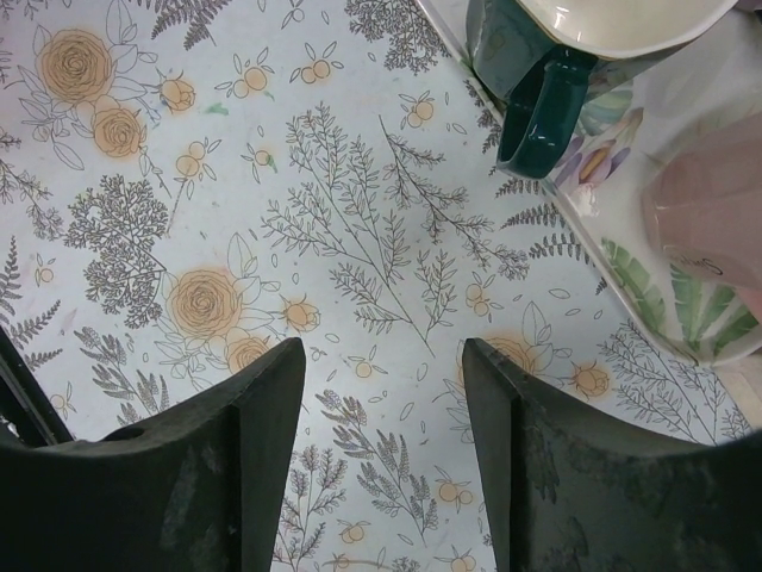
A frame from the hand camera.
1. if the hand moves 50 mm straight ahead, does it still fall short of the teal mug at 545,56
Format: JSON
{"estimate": true}
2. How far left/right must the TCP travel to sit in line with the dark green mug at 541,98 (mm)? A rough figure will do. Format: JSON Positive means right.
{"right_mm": 55}
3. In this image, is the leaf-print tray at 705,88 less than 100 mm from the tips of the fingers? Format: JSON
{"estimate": false}
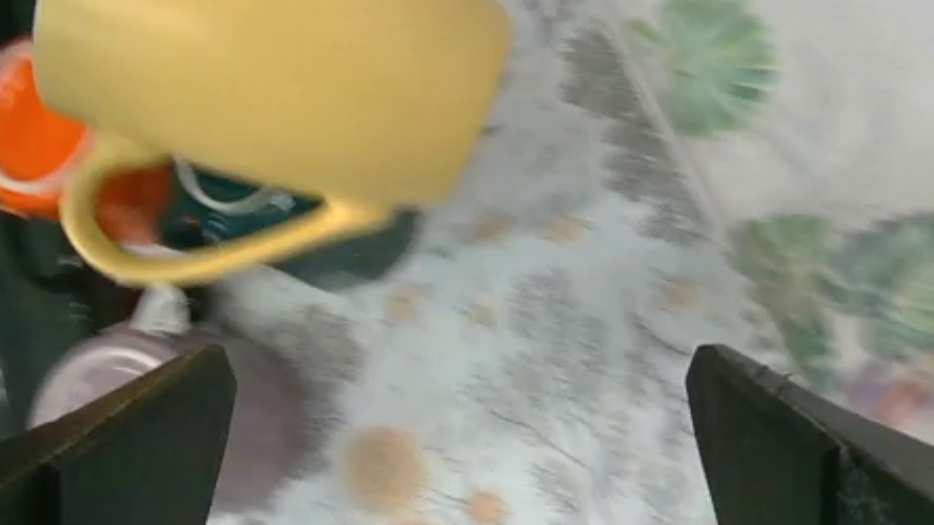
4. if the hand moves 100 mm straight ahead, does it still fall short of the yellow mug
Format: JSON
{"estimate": false}
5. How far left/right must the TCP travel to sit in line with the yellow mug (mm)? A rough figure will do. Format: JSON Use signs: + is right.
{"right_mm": -42}
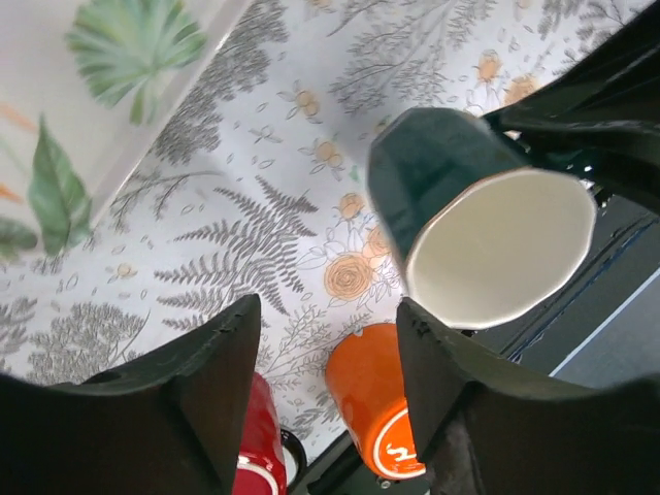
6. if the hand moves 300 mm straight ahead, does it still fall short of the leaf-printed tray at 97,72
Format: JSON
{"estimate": false}
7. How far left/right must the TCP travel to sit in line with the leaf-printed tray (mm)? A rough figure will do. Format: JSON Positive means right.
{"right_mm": -128}
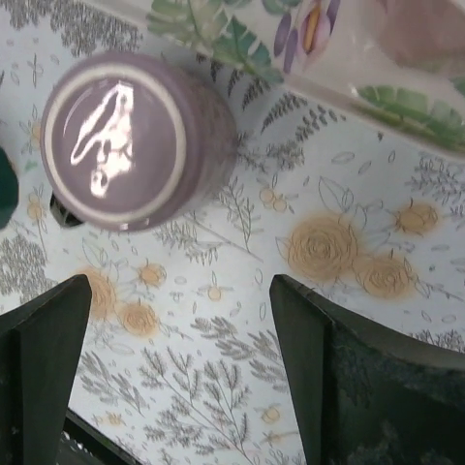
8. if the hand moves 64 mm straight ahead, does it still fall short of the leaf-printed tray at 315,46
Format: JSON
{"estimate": true}
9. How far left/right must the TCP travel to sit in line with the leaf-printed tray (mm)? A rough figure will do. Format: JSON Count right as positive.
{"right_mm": 77}
